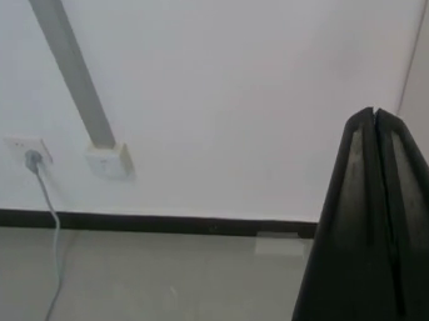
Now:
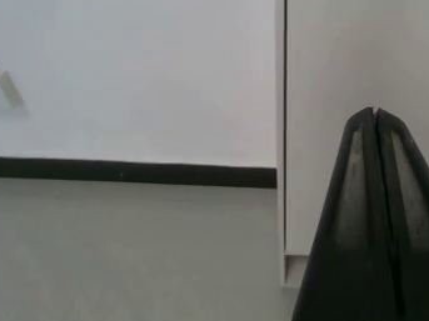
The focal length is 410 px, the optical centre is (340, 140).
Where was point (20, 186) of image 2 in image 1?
[120, 240]
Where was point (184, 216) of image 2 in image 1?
[277, 271]
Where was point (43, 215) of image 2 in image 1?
[145, 270]
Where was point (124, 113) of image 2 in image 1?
[230, 178]
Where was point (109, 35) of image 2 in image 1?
[232, 116]
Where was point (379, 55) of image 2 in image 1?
out of view
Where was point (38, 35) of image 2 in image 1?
[165, 116]
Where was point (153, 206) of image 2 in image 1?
[247, 260]
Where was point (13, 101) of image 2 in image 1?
[129, 170]
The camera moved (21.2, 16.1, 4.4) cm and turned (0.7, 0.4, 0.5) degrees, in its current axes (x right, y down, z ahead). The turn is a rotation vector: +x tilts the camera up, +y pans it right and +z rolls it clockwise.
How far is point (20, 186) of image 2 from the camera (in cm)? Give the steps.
Match in image 1: (120, 240)
Lens distortion: small
Without the rotation = (120, 240) rotated by (-0.7, -0.4, -0.5) degrees = (117, 248)
Parallax in x = 117 - 20 = 97 px
Pixels from centre = 117 - 340 = -223 px
Depth = (focal length * move right - pixels from centre * move ahead) / parallax = (410 * 21.2 - (-223) * 4.4) / 97 = (8692 - (-981.2)) / 97 = 9673.2 / 97 = 99.7 cm
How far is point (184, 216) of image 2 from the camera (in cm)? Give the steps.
Match in image 1: (277, 271)
Lens distortion: small
Without the rotation = (277, 271) rotated by (-0.7, -0.4, -0.5) degrees = (275, 277)
Parallax in x = 275 - 184 = 91 px
Pixels from centre = 275 - 340 = -65 px
Depth = (focal length * move right - pixels from centre * move ahead) / parallax = (410 * 21.2 - (-65) * 4.4) / 91 = (8692 - (-286)) / 91 = 8978 / 91 = 98.7 cm
